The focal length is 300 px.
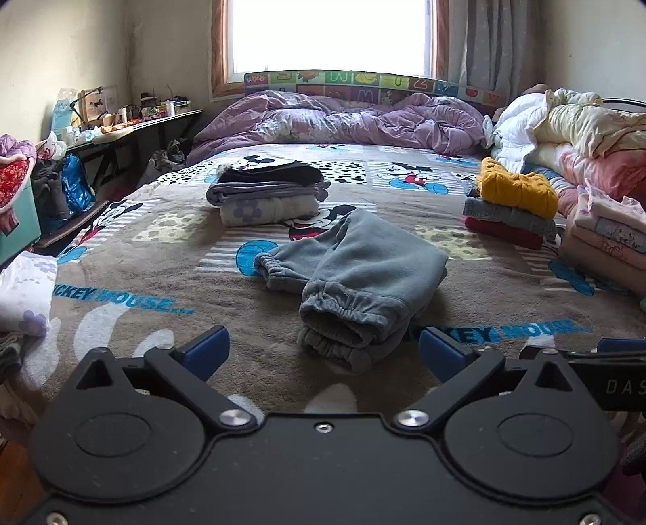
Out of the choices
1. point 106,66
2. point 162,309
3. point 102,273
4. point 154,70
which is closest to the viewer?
point 162,309

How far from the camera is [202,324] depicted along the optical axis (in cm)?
35.4

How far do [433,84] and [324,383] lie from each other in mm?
1872

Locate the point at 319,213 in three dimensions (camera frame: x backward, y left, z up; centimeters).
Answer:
(-65.8, 0.9, 10.5)

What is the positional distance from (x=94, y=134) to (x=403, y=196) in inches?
53.62

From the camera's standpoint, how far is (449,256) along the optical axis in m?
0.518

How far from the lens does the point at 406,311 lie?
29.9 cm

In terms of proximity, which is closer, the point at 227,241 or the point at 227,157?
the point at 227,241

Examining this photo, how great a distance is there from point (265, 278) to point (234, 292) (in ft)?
0.162

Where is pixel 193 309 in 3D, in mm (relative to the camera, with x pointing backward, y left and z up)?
(-375, 177, -66)

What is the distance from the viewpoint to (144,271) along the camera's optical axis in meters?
0.446

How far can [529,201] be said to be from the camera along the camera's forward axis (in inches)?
19.85

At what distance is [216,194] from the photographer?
55.5 centimetres

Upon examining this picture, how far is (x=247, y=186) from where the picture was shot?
1.915 ft

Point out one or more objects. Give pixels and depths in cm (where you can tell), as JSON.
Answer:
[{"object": "crumpled purple duvet", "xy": [342, 121], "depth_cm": 146.2}, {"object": "black garment", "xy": [282, 174], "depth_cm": 62.2}, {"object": "cluttered desk", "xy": [121, 125]}, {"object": "cartoon-print blanket", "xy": [162, 279], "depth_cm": 43.1}]

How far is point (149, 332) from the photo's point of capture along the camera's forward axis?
1.091 feet

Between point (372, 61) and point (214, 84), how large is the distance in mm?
1053

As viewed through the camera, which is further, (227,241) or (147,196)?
(147,196)
